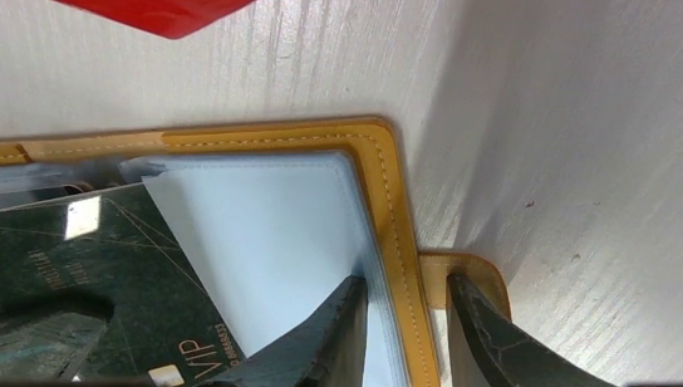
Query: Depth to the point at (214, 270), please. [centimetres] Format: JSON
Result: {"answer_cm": 16.5}
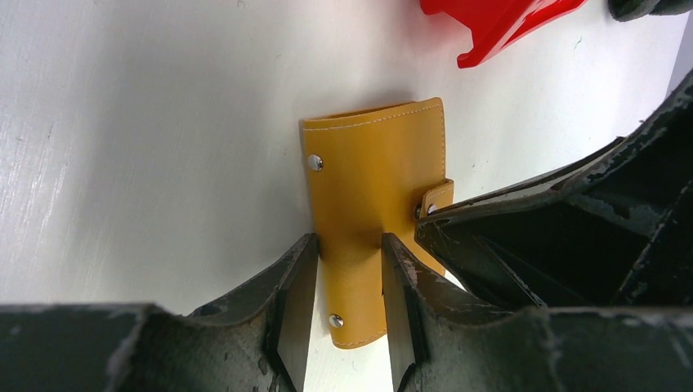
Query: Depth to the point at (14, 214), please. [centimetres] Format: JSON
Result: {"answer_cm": 9.0}
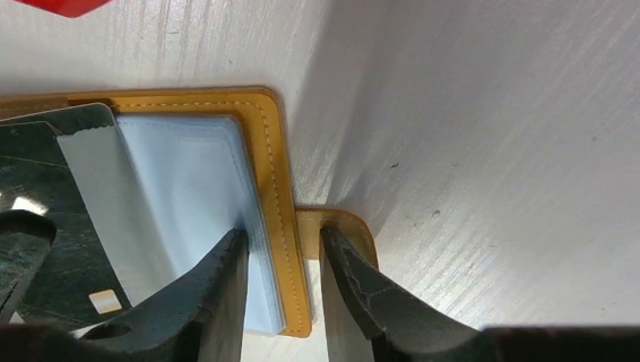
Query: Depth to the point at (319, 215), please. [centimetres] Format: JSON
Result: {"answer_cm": 14.8}
